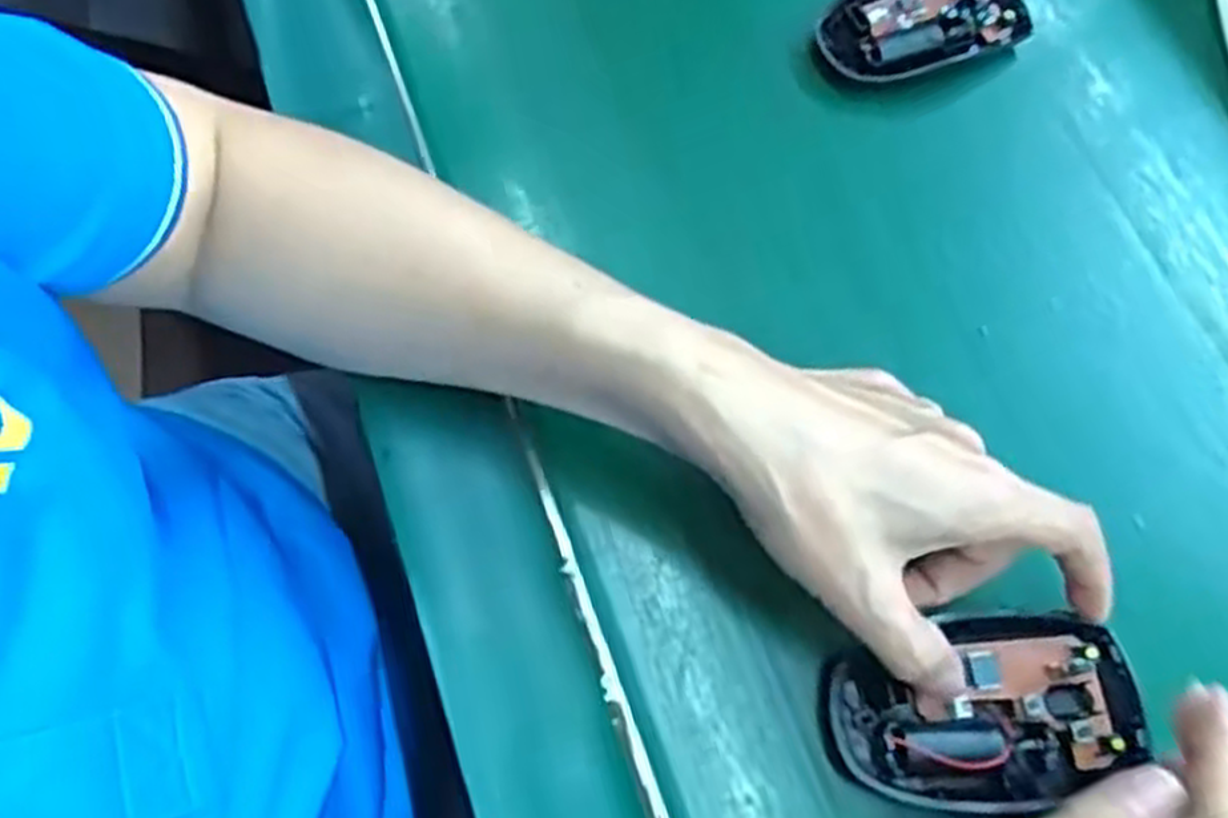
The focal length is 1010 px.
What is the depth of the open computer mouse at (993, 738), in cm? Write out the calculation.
Opposite edges: (823, 719), (1145, 713)
Actual size: about 10.7 cm
Size in pixels = sqrt((1145 - 823)^2 + (719 - 713)^2) = 322 px
Distance = focal length * actual size / size in pixels = 1010 * 10.7 / 322 = 33.6 cm
